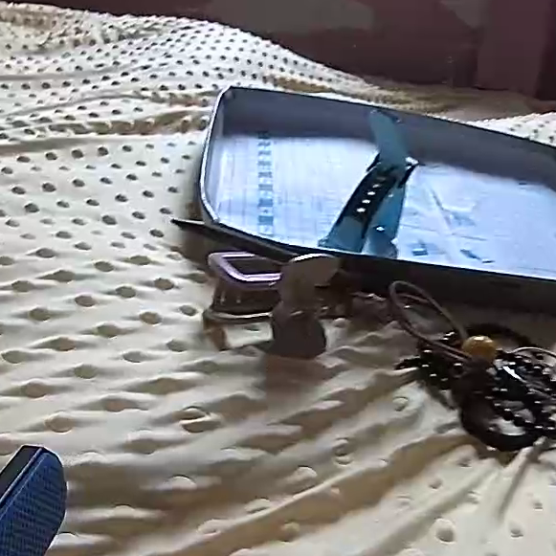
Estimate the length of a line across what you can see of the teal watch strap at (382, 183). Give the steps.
True span: about 7.1 cm
Edge pixels: (357, 252), (400, 137)
Span in pixels = sqrt((400 - 357)^2 + (252 - 137)^2) = 123 px
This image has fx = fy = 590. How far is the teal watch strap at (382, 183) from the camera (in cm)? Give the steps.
Depth = focal length * true span / span in pixels = 590 * 7.1 / 123 = 34.1 cm
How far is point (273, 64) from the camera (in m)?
0.732
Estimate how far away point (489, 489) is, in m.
0.229
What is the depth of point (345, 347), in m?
0.281
